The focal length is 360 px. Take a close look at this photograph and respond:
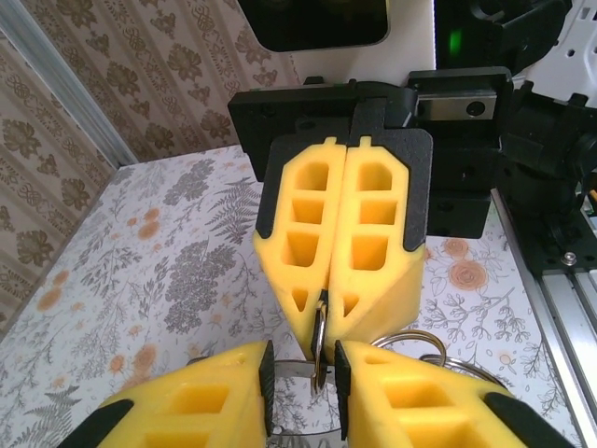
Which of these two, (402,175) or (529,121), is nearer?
(402,175)

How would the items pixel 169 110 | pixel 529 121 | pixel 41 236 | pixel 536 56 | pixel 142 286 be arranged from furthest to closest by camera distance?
pixel 169 110, pixel 41 236, pixel 142 286, pixel 529 121, pixel 536 56

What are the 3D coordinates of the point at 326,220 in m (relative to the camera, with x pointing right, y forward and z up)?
(0.007, 0.107, 0.001)

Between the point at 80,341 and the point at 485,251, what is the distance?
1.754 feet

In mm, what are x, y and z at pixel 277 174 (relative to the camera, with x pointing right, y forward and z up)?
(-8, 119, 16)

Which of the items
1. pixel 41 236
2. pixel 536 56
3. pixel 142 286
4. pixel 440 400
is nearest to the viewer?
pixel 440 400

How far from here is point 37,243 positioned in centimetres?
64.6

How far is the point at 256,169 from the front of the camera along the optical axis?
16.0 cm

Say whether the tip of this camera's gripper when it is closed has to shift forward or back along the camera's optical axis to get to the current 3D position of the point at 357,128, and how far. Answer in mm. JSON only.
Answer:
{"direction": "forward", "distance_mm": 25}

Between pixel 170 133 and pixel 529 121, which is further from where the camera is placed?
pixel 170 133

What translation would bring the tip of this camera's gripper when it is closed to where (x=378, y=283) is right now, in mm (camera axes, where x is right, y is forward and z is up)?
(19, 3, 19)

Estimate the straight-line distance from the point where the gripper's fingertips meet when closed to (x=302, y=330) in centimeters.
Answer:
0.7

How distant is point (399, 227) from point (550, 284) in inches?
14.13

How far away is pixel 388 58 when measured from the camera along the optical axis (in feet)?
0.419

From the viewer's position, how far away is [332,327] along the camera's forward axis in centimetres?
9.5

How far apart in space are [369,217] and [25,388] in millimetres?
557

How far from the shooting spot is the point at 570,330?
1.103 feet

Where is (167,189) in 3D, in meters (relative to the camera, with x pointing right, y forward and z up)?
(-0.256, 0.690, 0.068)

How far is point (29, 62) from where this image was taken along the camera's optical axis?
2.190ft

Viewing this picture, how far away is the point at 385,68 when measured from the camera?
13.2cm

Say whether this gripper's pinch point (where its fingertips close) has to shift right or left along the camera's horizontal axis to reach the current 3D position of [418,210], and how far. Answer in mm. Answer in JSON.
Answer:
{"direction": "right", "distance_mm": 31}

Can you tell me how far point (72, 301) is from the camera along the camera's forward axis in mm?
550

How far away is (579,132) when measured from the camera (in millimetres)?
315

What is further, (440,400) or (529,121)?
(529,121)

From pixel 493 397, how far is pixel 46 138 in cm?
83.6

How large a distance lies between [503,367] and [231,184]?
48.3cm

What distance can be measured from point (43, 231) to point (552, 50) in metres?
0.794
